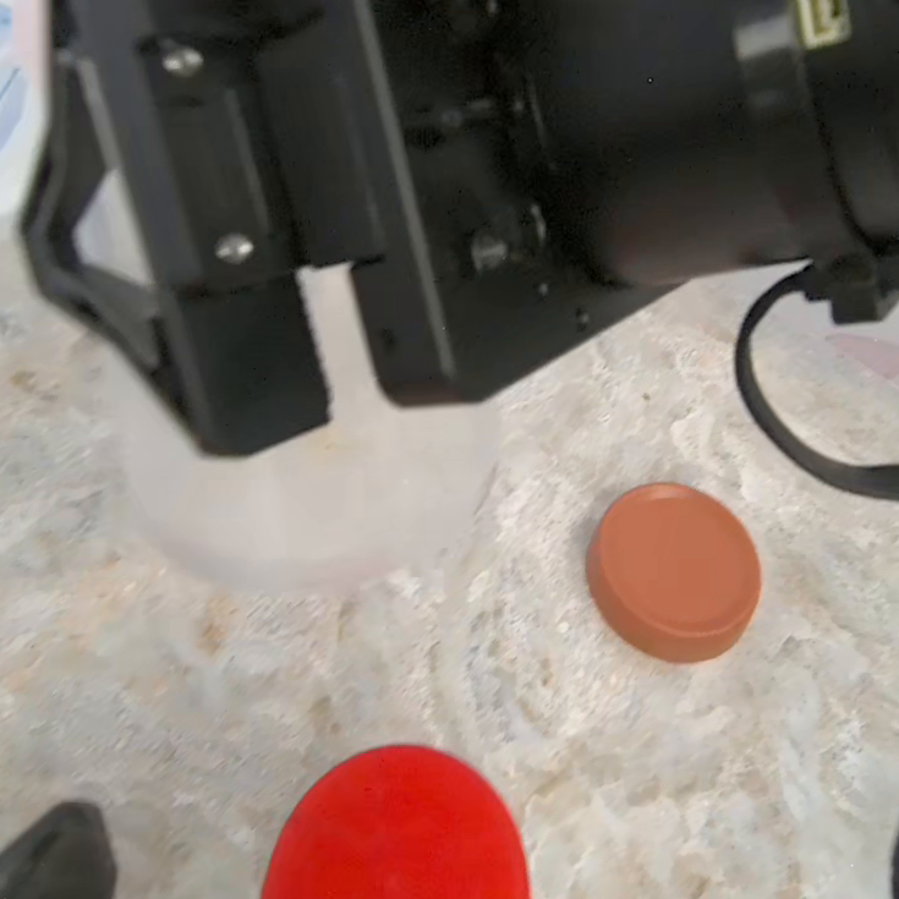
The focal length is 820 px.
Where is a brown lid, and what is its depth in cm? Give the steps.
Location: (672, 558)
Edges: (596, 533), (753, 612)
Size in pixels = √((753 - 596)² + (612 - 533)²) = 176 px
True size ≈ 7.8 cm
Distance from the camera = focal length × true size / size in pixels = 820 × 7.8 / 176 = 36.3 cm
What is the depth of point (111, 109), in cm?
8.8
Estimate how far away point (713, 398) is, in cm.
47.8
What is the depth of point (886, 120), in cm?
8.7
